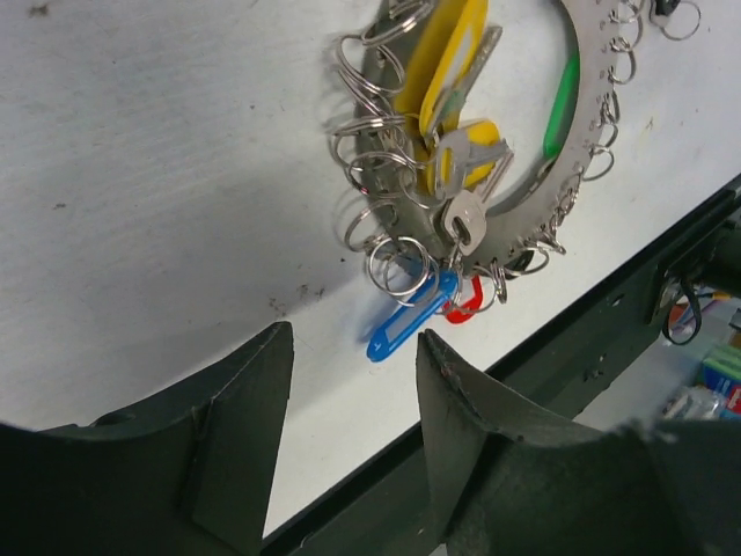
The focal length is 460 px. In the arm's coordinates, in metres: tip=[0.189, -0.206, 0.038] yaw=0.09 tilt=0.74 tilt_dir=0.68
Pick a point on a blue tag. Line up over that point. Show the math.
Blue tag: at (408, 328)
Where the gripper would land: (314, 303)
Offset right in the image ≈ 0.034 m
Offset up in the image ≈ -0.017 m
Image right, in the arm's axes = (cos(yaw), sin(yaw)) = (cos(0.09), sin(0.09)) = (0.996, 0.090)
Image up, in the arm's axes = (-sin(yaw), cos(yaw)) = (-0.090, 0.996)
Move = offset right * image right + offset up * image up = 0.034 * (0.996, 0.090) + (-0.017) * (-0.090, 0.996) = (0.035, -0.014) m
Goal = tip + move = (0.189, -0.206) + (0.035, -0.014) = (0.224, -0.220) m
Distance to move = sqrt(0.035^2 + (-0.014)^2) = 0.038 m
Lined up before the move (within 0.02 m)? 0.038 >= 0.02, so no
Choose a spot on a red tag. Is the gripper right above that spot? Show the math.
Red tag: at (472, 304)
Where the gripper would land: (314, 303)
Offset right in the image ≈ 0.088 m
Offset up in the image ≈ -0.031 m
Image right, in the arm's axes = (cos(yaw), sin(yaw)) = (cos(0.09), sin(0.09)) = (0.996, 0.090)
Image up, in the arm's axes = (-sin(yaw), cos(yaw)) = (-0.090, 0.996)
Move = offset right * image right + offset up * image up = 0.088 * (0.996, 0.090) + (-0.031) * (-0.090, 0.996) = (0.090, -0.023) m
Goal = tip + move = (0.189, -0.206) + (0.090, -0.023) = (0.279, -0.229) m
Distance to move = sqrt(0.090^2 + (-0.023)^2) = 0.093 m
Lined up (within 0.02 m)? 0.093 >= 0.02, so no
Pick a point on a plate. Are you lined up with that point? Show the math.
Plate: at (593, 81)
Where the gripper would land: (314, 303)
Offset right in the image ≈ 0.142 m
Offset up in the image ≈ 0.070 m
Image right, in the arm's axes = (cos(yaw), sin(yaw)) = (cos(0.09), sin(0.09)) = (0.996, 0.090)
Image up, in the arm's axes = (-sin(yaw), cos(yaw)) = (-0.090, 0.996)
Move = offset right * image right + offset up * image up = 0.142 * (0.996, 0.090) + 0.070 * (-0.090, 0.996) = (0.135, 0.083) m
Goal = tip + move = (0.189, -0.206) + (0.135, 0.083) = (0.324, -0.123) m
Distance to move = sqrt(0.135^2 + 0.083^2) = 0.158 m
Lined up (within 0.02 m)? 0.158 >= 0.02, so no
